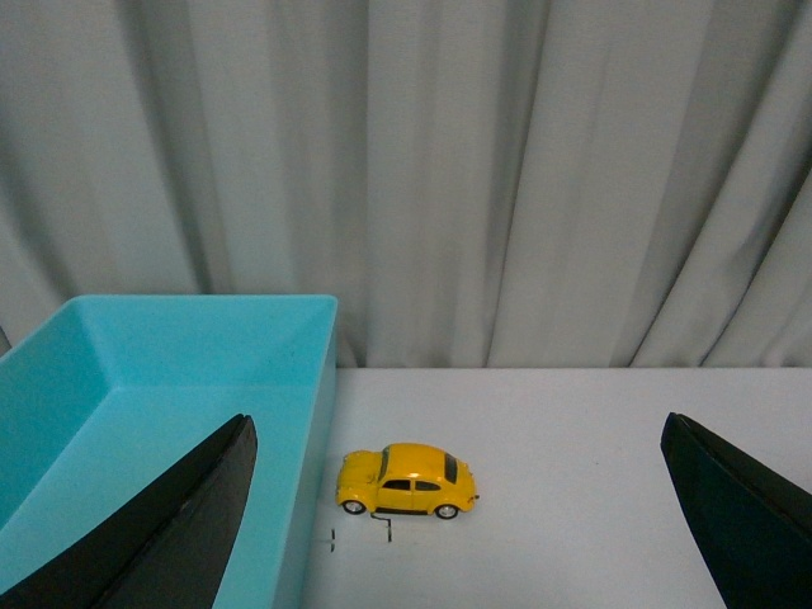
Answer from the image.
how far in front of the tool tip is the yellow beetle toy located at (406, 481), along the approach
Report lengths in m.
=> About 0.177 meters.
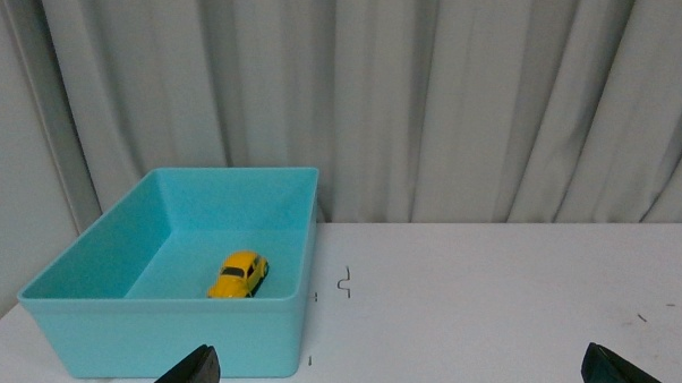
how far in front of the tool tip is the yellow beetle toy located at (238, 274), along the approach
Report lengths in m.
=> About 0.337 meters.
